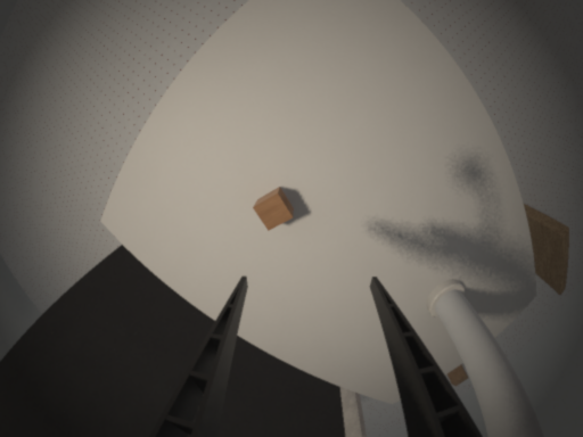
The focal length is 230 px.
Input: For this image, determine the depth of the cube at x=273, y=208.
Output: 28.9 centimeters or so.
